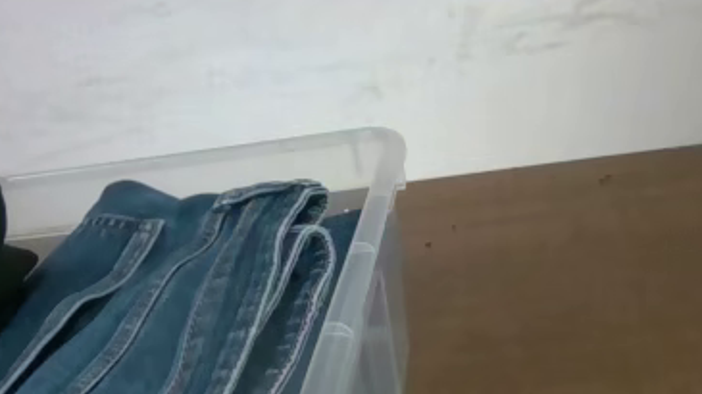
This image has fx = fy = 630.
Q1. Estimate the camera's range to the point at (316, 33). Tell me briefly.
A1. The camera is 0.58 m from the point at (316, 33).

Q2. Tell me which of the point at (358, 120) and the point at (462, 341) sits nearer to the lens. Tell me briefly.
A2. It's the point at (462, 341).

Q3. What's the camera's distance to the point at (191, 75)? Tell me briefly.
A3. I'd estimate 0.62 m.

